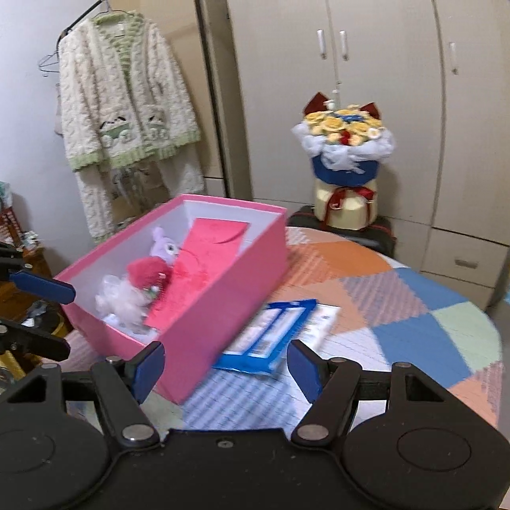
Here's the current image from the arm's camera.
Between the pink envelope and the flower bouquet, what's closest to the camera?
The pink envelope is nearer.
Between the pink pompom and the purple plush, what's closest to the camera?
The pink pompom is nearer.
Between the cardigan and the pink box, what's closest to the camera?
The pink box is nearer.
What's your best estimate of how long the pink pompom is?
It's 0.060m long.
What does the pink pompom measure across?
Around 0.043m, I'd say.
